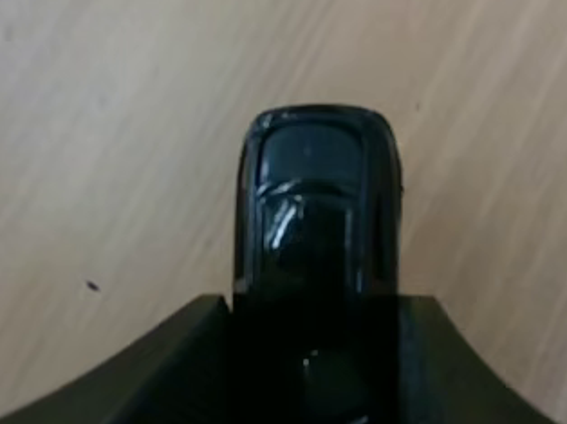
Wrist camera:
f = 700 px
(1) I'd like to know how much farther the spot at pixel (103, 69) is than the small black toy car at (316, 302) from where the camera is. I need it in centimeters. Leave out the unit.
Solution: 5.1
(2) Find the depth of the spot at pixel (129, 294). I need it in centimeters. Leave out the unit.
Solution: 16.3
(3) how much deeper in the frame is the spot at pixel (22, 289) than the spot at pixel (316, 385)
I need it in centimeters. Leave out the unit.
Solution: 5.1
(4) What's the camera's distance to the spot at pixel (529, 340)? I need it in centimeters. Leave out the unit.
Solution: 14.7
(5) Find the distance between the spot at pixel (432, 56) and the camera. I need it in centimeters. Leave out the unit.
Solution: 15.3
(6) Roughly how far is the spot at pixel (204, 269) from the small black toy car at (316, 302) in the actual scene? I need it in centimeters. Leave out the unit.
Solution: 5.0
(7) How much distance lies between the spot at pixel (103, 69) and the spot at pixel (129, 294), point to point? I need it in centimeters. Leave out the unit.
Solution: 5.1
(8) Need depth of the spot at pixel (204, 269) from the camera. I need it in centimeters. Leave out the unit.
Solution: 16.0
